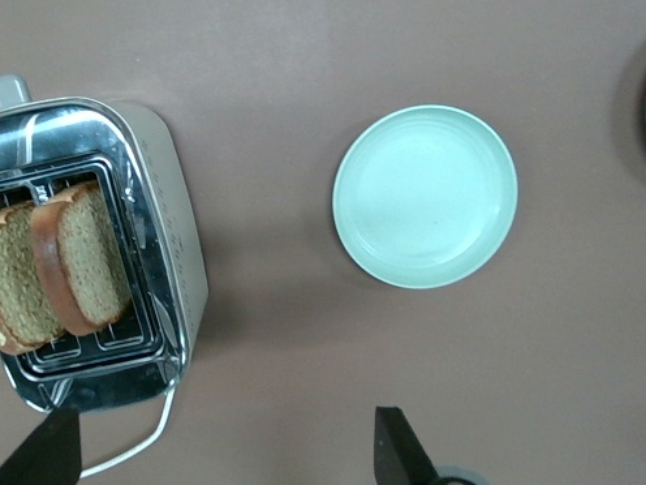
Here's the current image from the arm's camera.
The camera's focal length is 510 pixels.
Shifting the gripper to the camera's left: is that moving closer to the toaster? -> Yes.
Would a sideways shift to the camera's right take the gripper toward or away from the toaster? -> Away from.
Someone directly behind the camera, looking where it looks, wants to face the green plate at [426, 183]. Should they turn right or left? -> Right.
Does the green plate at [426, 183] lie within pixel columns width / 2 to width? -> Yes.
